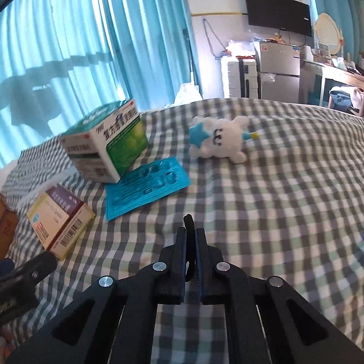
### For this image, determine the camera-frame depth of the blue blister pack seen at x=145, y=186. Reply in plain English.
The blue blister pack seen at x=145, y=186 appears at a camera distance of 185 mm.

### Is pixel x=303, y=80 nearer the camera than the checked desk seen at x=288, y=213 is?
nope

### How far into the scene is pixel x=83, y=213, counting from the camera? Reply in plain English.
The distance between the lens and pixel x=83, y=213 is 173 mm.

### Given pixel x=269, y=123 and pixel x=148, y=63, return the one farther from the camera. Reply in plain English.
Between pixel x=269, y=123 and pixel x=148, y=63, the greater distance from the camera belongs to pixel x=148, y=63.

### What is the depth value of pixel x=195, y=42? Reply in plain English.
The distance from the camera to pixel x=195, y=42 comes out to 1325 mm.

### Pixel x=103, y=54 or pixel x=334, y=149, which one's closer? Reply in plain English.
Between pixel x=334, y=149 and pixel x=103, y=54, the one more in the foreground is pixel x=334, y=149.

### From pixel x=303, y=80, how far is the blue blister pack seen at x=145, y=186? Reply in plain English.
The Euclidean distance from pixel x=303, y=80 to the blue blister pack seen at x=145, y=186 measures 2003 mm.

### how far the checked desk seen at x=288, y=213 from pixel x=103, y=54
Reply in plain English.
Going straight from the checked desk seen at x=288, y=213 to pixel x=103, y=54 covers 2079 mm.

